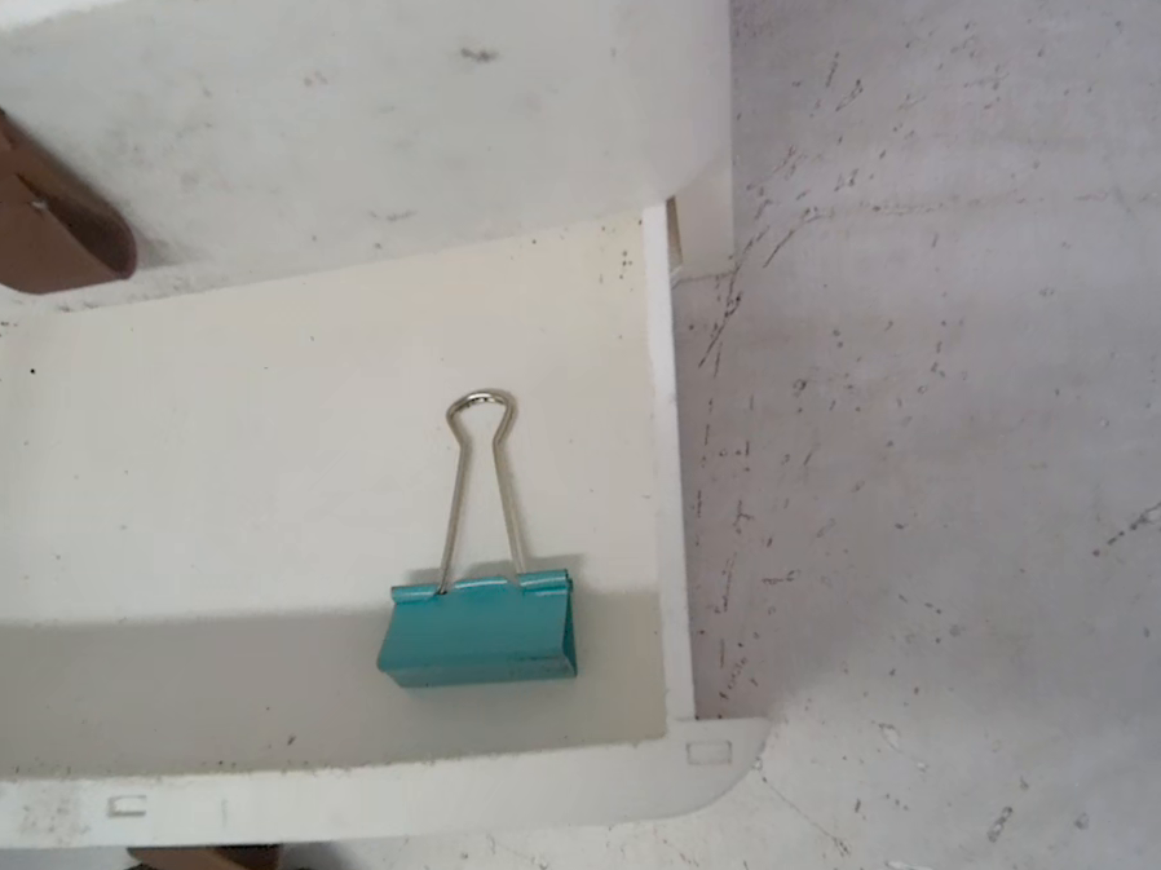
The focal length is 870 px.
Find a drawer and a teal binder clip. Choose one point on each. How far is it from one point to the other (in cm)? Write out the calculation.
Drawer: pixel (70, 534), depth ≈ 28.2 cm
Teal binder clip: pixel (475, 631), depth ≈ 23.9 cm
Gap in the image plane ≈ 13.9 cm
Depth gap = 28.2 − 23.9 = 4.3 cm
Distance = √(gap in the image plane² + depth gap²) = √(13.9² + 4.3²) = 14.5 cm
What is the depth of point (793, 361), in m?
0.263
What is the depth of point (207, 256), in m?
0.195
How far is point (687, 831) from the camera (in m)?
0.240
